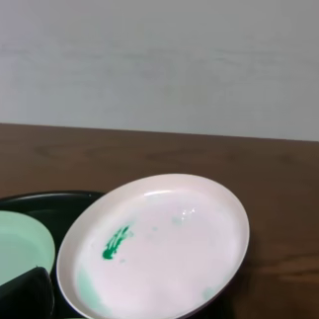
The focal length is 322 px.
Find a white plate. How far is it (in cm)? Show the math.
Pixel: (153, 249)
Edges: (67, 301), (240, 202)
Apparent span = sqrt((240 - 67)^2 + (301 - 202)^2) = 199 px
Actual span ≈ 18.0 cm
Distance = focal length * actual span / apparent span = 322 * 18.0 / 199 = 29.1 cm
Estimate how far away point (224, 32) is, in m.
0.521
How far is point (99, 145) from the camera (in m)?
0.580
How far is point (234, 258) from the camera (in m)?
0.281
